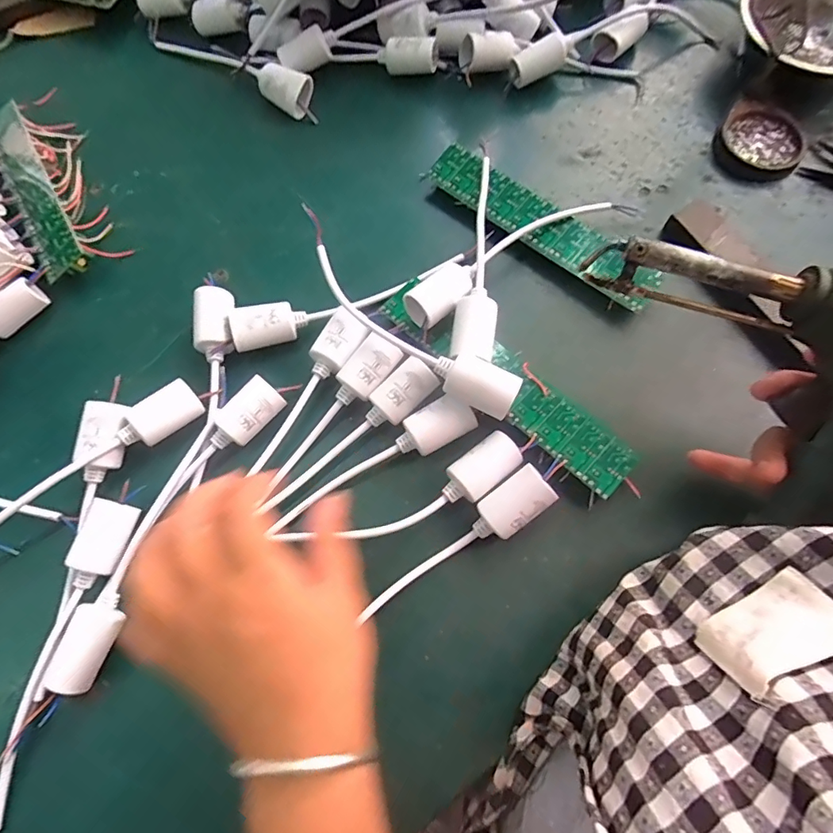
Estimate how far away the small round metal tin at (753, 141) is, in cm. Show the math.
Edges: (711, 143), (806, 143)
True size ≈ 7.8 cm
Size in the image = 806 − 711 = 95 px
Focal length ≈ 480 px
Distance = focal length × true size / size in the image = 480 × 7.8 / 95 = 39.4 cm
